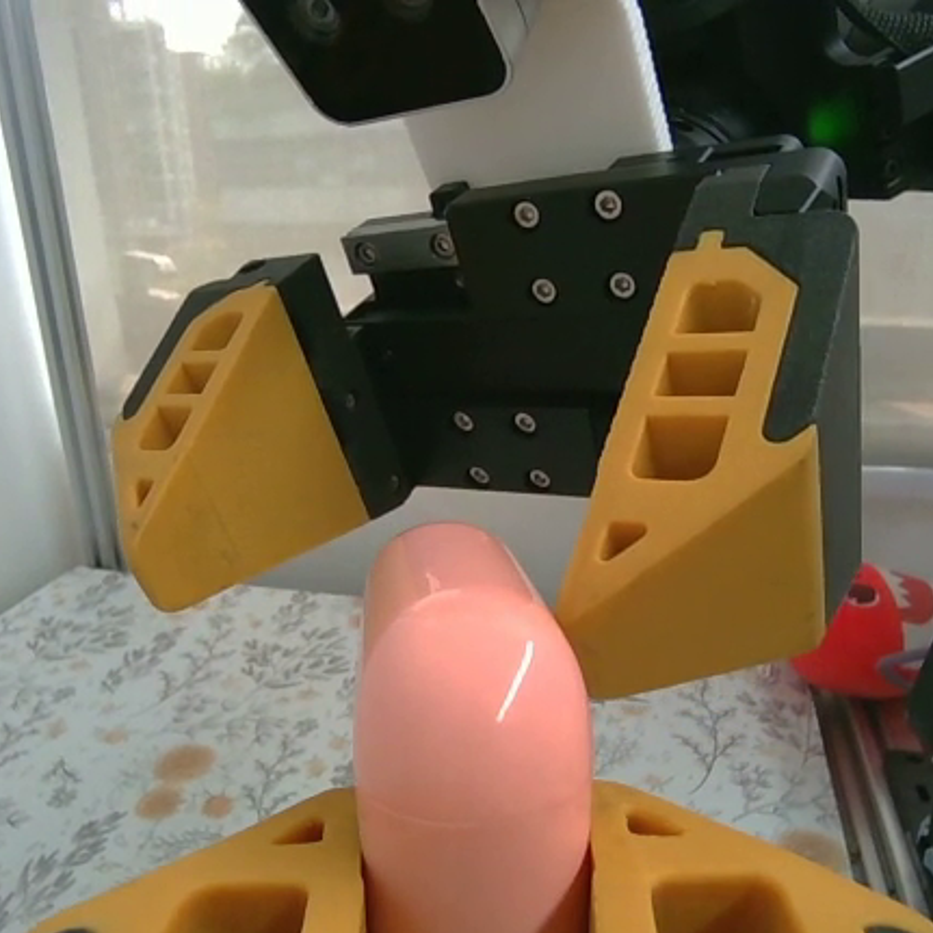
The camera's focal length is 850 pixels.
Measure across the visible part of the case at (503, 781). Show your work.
True size ~ 2.1 cm
Edges: (356, 781), (592, 781)
Apparent size = 592 - 356 = 236 px
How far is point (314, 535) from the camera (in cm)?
18.1
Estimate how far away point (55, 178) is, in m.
0.775
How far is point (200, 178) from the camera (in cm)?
78.2
